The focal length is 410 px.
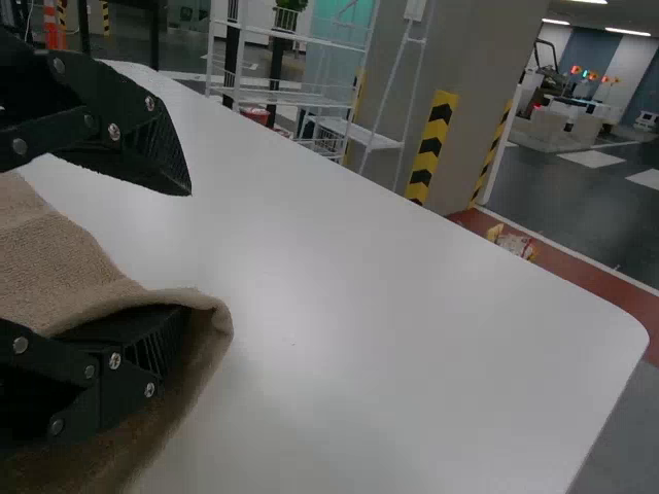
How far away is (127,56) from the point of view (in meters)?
5.712

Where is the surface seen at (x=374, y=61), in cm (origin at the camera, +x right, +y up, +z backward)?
(24.3, 111.0, -243.9)

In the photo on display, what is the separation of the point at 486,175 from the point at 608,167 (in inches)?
165.29

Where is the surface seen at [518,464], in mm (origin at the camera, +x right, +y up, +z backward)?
(98, -118, -214)

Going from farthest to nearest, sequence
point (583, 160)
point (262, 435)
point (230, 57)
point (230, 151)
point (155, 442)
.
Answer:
point (583, 160)
point (230, 57)
point (230, 151)
point (262, 435)
point (155, 442)

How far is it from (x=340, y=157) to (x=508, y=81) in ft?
3.971

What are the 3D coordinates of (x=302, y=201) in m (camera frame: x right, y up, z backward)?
(-0.036, 0.050, -0.464)

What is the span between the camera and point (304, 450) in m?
0.198

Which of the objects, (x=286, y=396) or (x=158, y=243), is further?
(x=158, y=243)

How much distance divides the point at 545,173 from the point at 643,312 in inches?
116.26

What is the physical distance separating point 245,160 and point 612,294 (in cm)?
245.7

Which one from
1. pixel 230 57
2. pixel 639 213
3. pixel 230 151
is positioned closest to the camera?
pixel 230 151

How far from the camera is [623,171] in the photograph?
19.169 ft

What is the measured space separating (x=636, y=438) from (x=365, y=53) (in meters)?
1.922

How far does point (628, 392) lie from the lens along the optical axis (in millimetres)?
1543

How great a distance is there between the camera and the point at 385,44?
7.739ft

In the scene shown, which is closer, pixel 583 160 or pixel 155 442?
pixel 155 442

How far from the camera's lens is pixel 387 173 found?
2.522 metres

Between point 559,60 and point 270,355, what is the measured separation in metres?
11.655

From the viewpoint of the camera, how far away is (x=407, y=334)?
29.1 cm

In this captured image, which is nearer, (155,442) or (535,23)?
(155,442)

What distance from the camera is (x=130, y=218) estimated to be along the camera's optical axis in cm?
35.8

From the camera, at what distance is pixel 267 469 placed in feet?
0.610
